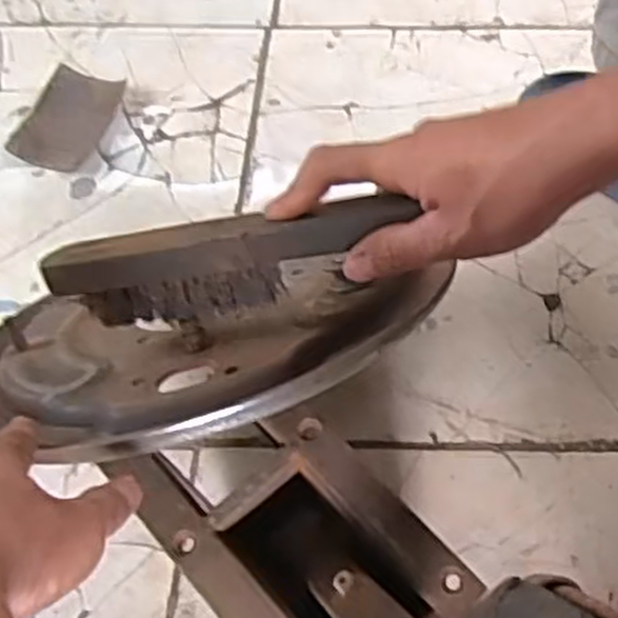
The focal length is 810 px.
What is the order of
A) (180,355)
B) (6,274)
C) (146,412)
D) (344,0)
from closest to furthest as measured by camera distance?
(146,412) → (180,355) → (6,274) → (344,0)

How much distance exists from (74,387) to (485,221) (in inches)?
9.05

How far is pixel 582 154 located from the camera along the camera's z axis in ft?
1.002

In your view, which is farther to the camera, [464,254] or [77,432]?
[77,432]

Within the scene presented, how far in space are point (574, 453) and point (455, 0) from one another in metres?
0.457

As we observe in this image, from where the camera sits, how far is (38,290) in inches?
26.18

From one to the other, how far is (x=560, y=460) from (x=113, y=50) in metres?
0.539

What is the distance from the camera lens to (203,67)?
749mm

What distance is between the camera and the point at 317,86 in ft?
2.388

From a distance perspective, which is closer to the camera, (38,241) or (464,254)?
(464,254)

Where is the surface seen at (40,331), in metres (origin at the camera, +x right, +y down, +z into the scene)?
(-0.158, 0.012, 0.523)

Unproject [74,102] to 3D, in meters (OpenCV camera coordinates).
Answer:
(-0.201, -0.182, 0.745)

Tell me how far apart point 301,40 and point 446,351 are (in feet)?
1.138

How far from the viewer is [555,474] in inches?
21.12

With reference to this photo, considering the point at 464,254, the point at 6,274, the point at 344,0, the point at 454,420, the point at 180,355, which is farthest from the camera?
the point at 344,0

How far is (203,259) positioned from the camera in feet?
1.314

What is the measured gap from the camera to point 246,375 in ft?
1.304

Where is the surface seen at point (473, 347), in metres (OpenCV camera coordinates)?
(0.122, 0.029, 0.587)

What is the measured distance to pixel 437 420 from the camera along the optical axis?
56.9 centimetres

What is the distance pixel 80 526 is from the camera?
0.982 feet

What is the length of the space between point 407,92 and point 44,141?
312 mm

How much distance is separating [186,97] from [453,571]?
1.636 ft

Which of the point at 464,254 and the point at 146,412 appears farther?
the point at 146,412
